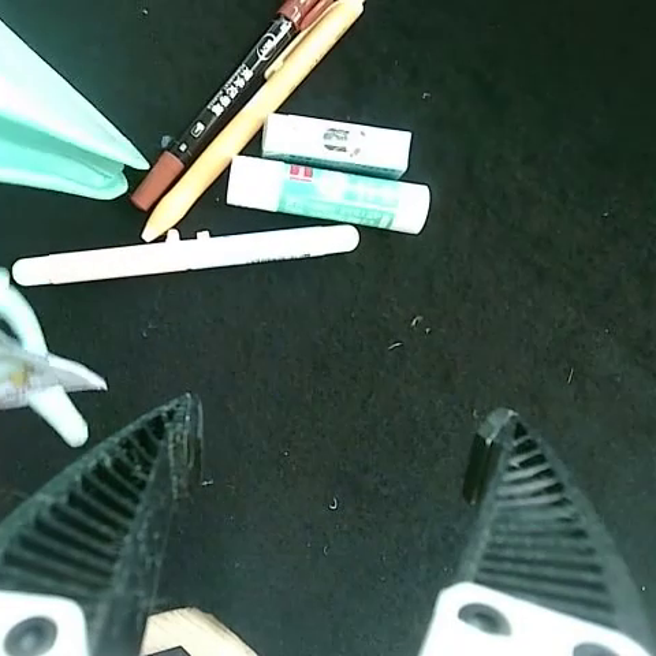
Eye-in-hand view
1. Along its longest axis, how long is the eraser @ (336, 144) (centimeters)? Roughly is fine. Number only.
7
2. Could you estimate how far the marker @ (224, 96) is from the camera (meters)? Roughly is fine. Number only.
0.28
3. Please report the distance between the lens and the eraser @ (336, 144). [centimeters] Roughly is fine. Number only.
27
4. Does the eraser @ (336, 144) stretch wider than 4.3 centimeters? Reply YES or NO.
NO
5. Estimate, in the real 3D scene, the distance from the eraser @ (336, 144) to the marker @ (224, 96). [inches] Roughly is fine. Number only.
2
